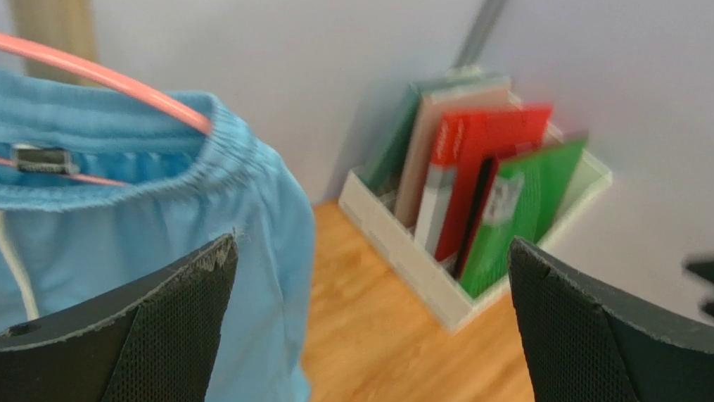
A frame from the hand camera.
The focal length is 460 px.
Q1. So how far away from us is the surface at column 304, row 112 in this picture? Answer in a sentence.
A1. From where the picture was taken, the surface at column 304, row 112 is about 0.704 metres away.

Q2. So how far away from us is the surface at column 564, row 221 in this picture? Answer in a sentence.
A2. From where the picture was taken, the surface at column 564, row 221 is about 0.748 metres away.

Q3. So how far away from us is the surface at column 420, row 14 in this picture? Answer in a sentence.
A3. From where the picture was taken, the surface at column 420, row 14 is about 0.714 metres away.

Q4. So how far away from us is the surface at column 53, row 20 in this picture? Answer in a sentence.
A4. From where the picture was taken, the surface at column 53, row 20 is about 0.268 metres away.

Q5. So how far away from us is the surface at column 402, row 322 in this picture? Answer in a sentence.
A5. From where the picture was taken, the surface at column 402, row 322 is about 0.771 metres away.

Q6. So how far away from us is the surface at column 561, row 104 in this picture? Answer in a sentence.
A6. From where the picture was taken, the surface at column 561, row 104 is about 0.768 metres away.

